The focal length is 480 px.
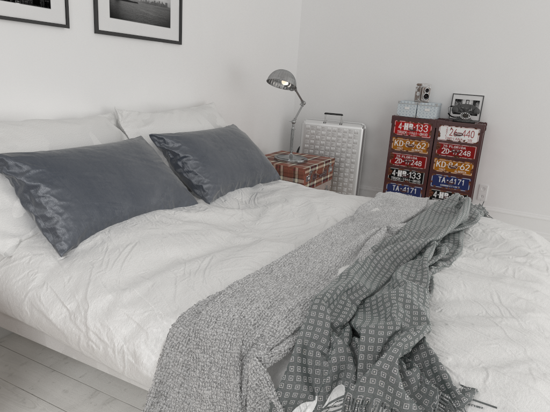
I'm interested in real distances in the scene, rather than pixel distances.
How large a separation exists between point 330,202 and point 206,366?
1.45 meters

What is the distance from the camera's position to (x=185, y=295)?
1.50 metres

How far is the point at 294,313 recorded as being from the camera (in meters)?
1.33

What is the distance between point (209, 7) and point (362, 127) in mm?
1750

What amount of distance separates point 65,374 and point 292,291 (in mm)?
1082

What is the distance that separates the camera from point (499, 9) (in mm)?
3867

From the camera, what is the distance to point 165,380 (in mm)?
1326

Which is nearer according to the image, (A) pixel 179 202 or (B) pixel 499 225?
(A) pixel 179 202

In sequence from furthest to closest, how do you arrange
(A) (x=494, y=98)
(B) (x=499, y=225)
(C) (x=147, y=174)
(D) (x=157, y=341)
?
(A) (x=494, y=98) > (B) (x=499, y=225) > (C) (x=147, y=174) > (D) (x=157, y=341)

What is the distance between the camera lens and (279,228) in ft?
7.45

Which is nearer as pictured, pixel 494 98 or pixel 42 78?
pixel 42 78

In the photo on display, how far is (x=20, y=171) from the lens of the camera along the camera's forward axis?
1.76 meters

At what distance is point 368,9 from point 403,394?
13.0 feet

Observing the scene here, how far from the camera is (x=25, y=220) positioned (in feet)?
5.77

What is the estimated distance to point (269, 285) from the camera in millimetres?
1498

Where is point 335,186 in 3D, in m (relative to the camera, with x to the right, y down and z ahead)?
(0.58, -0.18, 4.53)

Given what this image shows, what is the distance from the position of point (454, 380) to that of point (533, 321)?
53 cm

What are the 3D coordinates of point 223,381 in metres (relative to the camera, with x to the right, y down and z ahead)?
(-0.13, 0.45, 1.23)

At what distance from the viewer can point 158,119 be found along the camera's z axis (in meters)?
2.67

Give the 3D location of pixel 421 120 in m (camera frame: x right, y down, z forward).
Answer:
(1.25, -0.72, 4.05)

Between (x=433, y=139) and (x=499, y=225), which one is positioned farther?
(x=433, y=139)

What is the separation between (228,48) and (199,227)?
2.01 meters

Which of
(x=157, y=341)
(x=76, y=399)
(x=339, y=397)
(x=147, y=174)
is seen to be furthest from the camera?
(x=147, y=174)
